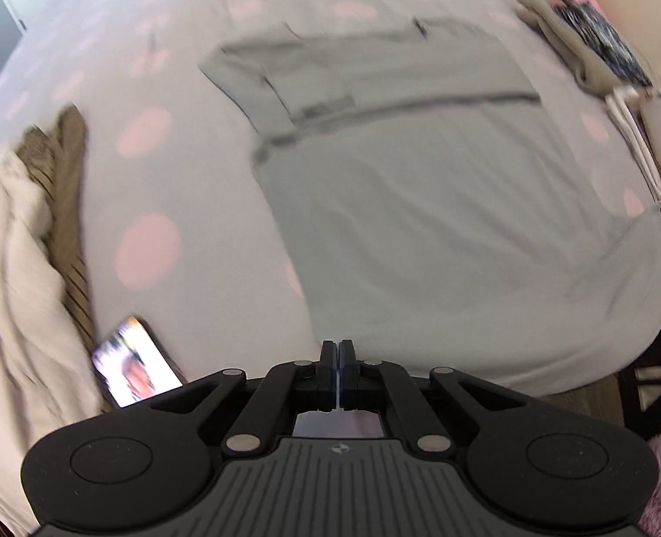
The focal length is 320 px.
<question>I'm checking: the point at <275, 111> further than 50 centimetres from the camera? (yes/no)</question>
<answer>no</answer>
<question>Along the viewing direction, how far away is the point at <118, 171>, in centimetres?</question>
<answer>About 29.3 centimetres.</answer>
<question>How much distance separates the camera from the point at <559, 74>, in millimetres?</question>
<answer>389 millimetres or so.</answer>
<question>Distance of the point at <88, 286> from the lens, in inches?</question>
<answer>Maybe 10.2 inches.</answer>
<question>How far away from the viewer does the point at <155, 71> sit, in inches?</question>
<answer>Roughly 13.3 inches.</answer>
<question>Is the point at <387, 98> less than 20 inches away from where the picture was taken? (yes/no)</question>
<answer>yes</answer>
